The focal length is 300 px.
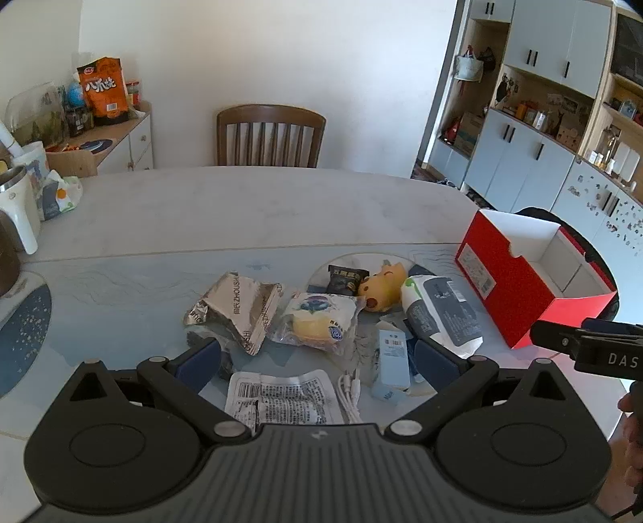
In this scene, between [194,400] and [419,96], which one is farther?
[419,96]

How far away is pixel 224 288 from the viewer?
31.7 cm

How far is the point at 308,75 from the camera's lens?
107.7cm

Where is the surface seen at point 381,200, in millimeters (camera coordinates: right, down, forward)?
(138, -147, 638)

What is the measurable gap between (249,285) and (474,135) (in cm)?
287.9

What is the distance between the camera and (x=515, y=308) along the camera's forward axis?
362mm

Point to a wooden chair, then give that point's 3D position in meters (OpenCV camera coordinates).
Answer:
(271, 135), at (-0.203, -0.577, 1.208)

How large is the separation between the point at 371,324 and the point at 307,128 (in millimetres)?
1068

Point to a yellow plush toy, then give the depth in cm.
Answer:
[382, 288], 36.3 cm

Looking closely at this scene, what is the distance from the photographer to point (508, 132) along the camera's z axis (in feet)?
6.477

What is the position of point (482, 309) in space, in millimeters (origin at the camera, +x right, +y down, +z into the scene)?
(260, 66, 423)

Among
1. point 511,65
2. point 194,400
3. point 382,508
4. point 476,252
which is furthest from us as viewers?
point 511,65

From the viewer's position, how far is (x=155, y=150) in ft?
3.642

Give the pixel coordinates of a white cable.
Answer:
[350, 396]

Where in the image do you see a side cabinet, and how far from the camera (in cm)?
(121,141), 70.3 cm

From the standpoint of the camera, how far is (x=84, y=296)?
0.313 metres

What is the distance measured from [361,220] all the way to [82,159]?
2.213ft

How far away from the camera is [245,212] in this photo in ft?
1.692

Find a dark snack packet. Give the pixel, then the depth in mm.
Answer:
[346, 280], 376 mm

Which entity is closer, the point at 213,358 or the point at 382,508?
the point at 382,508

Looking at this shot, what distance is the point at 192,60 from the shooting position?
90.0 cm

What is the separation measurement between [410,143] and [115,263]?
143.8 centimetres

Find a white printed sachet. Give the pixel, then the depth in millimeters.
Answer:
[281,396], 278 millimeters
